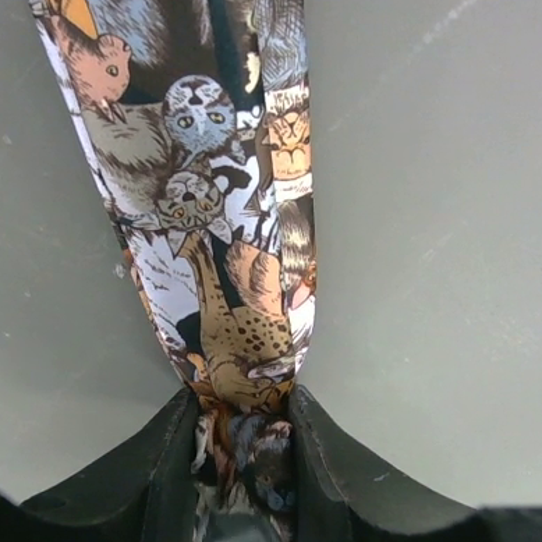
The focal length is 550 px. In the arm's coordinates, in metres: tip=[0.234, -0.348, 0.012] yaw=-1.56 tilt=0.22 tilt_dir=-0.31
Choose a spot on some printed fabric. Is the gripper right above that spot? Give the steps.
Printed fabric: pixel (183, 84)
Where the gripper would land: (241, 395)
Gap right in the picture: about -0.010 m
Gap up in the picture: about 0.084 m
Picture right, in the arm's axes = (cos(yaw), sin(yaw)) = (cos(-1.56), sin(-1.56)) = (0.011, -1.000)
Picture up, in the arm's axes = (-sin(yaw), cos(yaw)) = (1.000, 0.011)
Move = gap right * picture right + gap up * picture up = -0.010 * (0.011, -1.000) + 0.084 * (1.000, 0.011) = (0.084, 0.011) m
Target = tip + move = (0.234, -0.348) + (0.084, 0.011) = (0.318, -0.337) m
Length of the move = sqrt(0.084^2 + 0.011^2) = 0.085 m
Lined up (within 0.02 m)? 0.085 >= 0.02, so no
